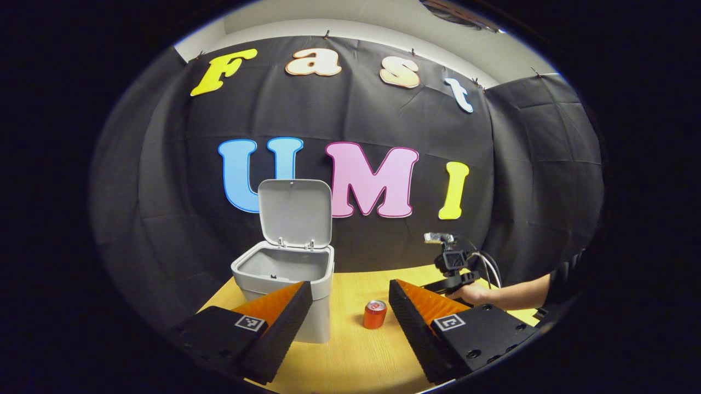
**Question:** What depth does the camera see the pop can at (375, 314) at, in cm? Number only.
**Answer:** 39.1

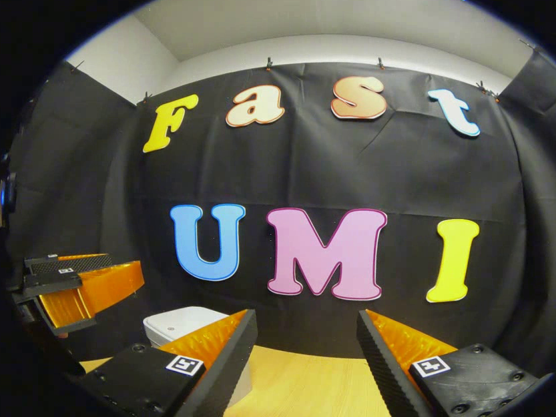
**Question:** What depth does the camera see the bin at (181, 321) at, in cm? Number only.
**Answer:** 43.0

